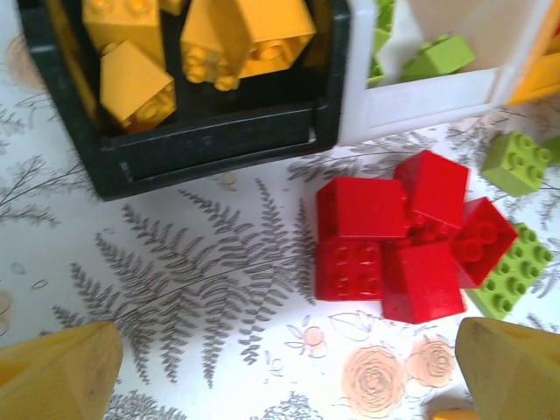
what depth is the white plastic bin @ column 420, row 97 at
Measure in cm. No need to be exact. 19
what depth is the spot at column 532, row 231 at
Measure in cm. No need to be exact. 22
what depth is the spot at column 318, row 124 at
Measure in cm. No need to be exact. 17
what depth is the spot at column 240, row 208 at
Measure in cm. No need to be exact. 19
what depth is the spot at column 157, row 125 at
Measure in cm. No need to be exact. 19
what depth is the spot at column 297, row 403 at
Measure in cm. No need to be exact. 18
